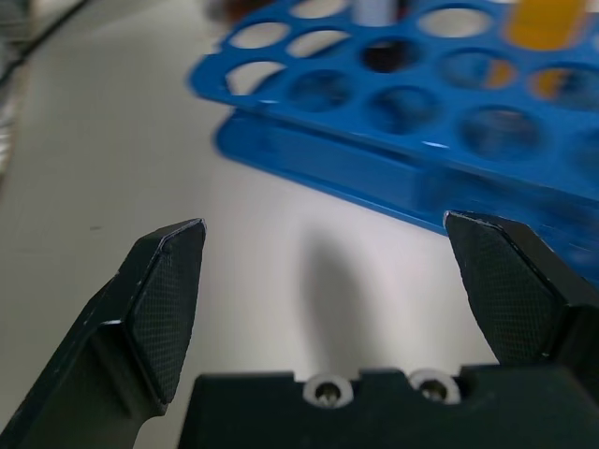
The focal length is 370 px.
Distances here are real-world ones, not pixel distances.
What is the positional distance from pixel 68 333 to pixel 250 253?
10.5 centimetres

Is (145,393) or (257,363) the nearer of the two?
(145,393)

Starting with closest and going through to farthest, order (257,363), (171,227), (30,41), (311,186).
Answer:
1. (171,227)
2. (257,363)
3. (311,186)
4. (30,41)

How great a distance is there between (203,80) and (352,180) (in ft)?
0.27

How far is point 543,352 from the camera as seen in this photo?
65 mm

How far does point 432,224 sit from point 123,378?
12.7cm

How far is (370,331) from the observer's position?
0.451ft

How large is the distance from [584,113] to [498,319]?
9.6 centimetres

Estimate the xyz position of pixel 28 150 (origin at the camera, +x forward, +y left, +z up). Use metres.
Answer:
(0.228, 0.168, 0.046)

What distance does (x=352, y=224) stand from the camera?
6.45 inches

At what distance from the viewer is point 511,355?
0.245 feet

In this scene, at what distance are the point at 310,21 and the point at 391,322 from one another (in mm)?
151

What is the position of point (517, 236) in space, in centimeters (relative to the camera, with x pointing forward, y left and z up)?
(7.7, -4.6, -0.3)

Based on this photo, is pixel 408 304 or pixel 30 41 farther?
pixel 30 41

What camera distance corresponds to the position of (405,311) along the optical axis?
0.457ft

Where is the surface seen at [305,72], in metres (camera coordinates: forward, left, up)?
(0.165, -0.004, 0.068)

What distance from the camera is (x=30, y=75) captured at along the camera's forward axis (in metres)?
0.28

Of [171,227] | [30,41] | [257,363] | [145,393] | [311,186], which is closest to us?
[145,393]

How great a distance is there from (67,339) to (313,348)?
3.70 inches

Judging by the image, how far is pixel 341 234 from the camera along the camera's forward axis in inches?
6.37

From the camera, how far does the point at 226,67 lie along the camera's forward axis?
0.17 metres

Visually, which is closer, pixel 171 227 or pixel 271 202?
pixel 171 227

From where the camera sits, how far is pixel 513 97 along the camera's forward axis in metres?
0.14
